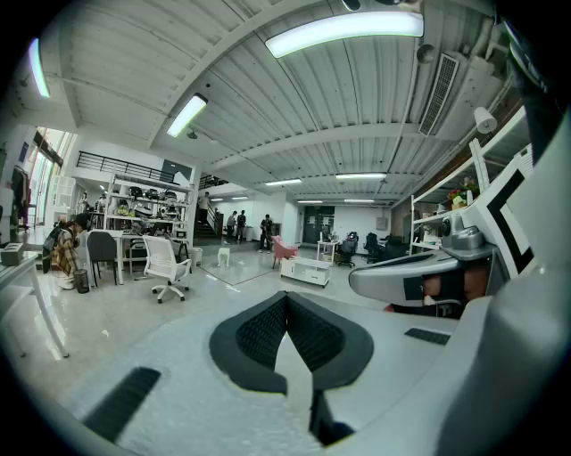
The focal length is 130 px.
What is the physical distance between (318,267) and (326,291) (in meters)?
0.478

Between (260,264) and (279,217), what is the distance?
260.2cm

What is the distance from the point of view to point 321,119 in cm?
185.9

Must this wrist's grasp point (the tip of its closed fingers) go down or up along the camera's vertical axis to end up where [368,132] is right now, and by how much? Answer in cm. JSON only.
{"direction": "up", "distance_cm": 153.5}

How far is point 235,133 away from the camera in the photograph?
2334 mm

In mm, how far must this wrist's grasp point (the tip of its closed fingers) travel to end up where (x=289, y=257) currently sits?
3058

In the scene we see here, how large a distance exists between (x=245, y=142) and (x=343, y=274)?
4.037 meters

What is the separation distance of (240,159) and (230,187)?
3181mm

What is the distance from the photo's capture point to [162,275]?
1233 mm

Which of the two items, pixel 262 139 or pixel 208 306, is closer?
pixel 208 306

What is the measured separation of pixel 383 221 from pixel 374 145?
14.921ft

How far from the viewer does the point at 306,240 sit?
6306 millimetres

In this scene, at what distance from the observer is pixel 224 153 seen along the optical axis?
123.58 inches

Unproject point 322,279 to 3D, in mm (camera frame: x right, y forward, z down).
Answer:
(734, 2443, 1065)

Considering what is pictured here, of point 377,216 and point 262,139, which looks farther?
point 377,216

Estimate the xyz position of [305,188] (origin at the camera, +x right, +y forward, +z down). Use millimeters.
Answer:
(900, 5612, -1548)

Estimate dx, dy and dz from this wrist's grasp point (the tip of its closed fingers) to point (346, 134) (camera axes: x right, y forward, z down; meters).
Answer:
(1.021, 1.767, -1.543)

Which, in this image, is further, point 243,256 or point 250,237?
point 250,237

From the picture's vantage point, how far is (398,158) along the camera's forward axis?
2398 mm

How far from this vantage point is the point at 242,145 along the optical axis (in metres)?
2.782

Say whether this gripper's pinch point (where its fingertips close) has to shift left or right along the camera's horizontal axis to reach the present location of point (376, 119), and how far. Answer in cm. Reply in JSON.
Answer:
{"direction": "right", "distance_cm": 146.2}

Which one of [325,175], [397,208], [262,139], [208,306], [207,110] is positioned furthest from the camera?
[397,208]

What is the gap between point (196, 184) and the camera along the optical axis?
3.393 metres

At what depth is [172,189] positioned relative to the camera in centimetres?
273.4

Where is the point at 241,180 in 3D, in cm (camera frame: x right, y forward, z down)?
(-167.2, 494.4, -171.2)

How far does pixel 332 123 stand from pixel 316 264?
2.661 m

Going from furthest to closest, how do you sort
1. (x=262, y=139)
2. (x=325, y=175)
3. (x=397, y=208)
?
(x=397, y=208) → (x=325, y=175) → (x=262, y=139)
